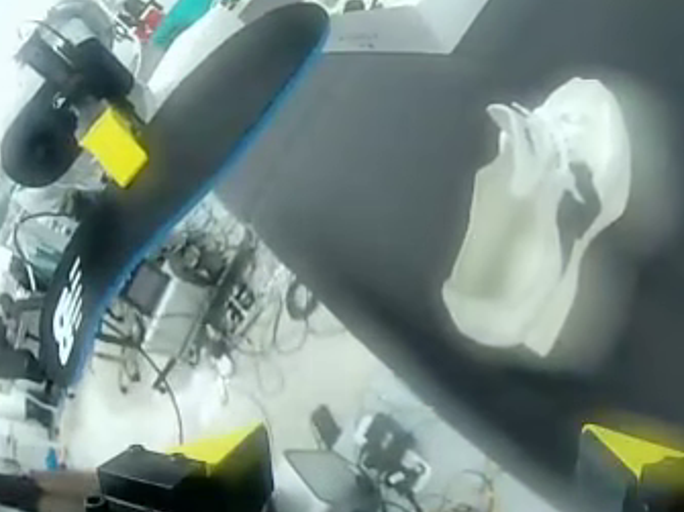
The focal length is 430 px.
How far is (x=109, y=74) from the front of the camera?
252 millimetres

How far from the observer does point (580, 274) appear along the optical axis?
0.35 m

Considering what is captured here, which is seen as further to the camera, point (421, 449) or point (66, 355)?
point (421, 449)

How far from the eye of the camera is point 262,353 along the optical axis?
183.3 cm

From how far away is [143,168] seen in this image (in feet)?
0.67

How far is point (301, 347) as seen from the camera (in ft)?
5.49

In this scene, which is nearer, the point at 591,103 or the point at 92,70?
the point at 92,70

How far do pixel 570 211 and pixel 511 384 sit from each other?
0.17 metres

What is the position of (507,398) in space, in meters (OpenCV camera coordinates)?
(0.149, 0.133, 0.361)

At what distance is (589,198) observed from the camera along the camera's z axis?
326 mm

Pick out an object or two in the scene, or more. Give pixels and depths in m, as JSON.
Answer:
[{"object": "shoe", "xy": [538, 213], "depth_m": 0.307}, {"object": "insole", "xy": [186, 160], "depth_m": 0.186}]

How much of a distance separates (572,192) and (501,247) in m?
0.08

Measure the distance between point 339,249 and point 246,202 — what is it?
303mm

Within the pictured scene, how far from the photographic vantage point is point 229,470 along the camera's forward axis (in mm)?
85

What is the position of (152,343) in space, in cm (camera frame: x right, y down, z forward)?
(-97.3, 41.9, 200.0)

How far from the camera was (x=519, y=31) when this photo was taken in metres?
0.50

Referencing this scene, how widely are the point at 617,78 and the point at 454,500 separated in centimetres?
101.5

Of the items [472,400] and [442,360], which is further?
[442,360]
